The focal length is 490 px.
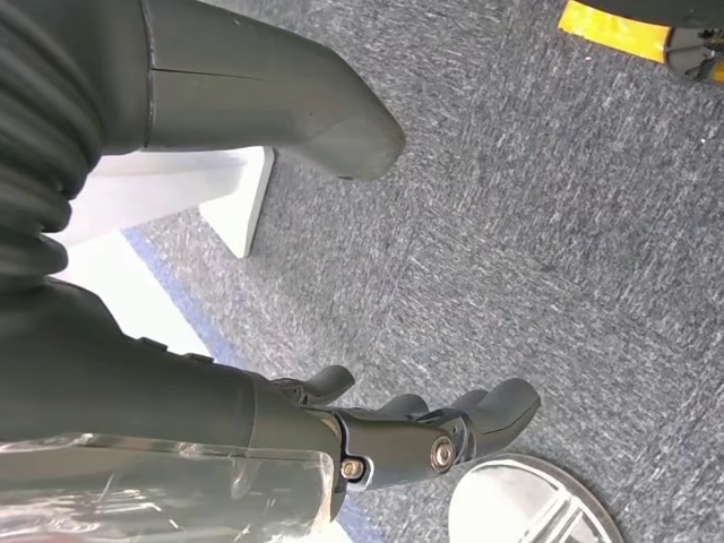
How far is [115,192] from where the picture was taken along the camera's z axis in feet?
3.396

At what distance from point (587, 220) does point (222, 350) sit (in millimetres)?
1140

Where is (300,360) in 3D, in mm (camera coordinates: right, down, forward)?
(-147, 217, 1198)

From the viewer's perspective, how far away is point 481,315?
0.806 metres

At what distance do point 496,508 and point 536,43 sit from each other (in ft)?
2.394

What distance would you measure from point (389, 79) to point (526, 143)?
31.1cm

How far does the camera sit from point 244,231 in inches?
49.58

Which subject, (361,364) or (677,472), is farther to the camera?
(361,364)

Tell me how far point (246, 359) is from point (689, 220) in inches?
44.72

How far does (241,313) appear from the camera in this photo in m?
1.373

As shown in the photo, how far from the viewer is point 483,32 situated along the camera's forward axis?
0.748 m

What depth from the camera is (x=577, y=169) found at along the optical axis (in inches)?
26.10

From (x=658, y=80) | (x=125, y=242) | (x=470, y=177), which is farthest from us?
(x=125, y=242)

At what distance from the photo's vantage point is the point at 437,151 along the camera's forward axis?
83.6 cm

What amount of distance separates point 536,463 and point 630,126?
0.515 meters

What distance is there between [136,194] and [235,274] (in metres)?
0.375

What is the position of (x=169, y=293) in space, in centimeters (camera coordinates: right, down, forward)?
(-65.2, 7.7, 171.6)

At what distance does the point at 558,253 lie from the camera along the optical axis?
27.46 inches

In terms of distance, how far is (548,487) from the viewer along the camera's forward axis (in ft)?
2.364

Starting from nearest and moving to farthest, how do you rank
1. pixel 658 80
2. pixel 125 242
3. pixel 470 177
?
pixel 658 80, pixel 470 177, pixel 125 242

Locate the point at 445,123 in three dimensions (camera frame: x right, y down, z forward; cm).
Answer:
(14.2, -25.0, 81.9)

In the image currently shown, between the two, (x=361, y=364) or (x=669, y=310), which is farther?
(x=361, y=364)
